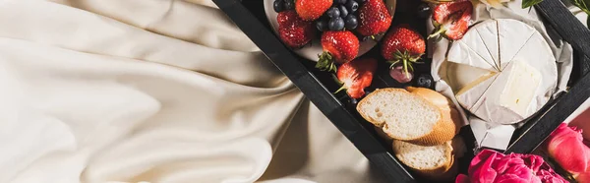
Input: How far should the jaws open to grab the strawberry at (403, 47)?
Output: I'd estimate 1.7 inches.
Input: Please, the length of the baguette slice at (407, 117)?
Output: Estimated 3.8 inches.
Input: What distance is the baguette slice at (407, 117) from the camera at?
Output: The baguette slice at (407, 117) sits about 36.2 inches away.
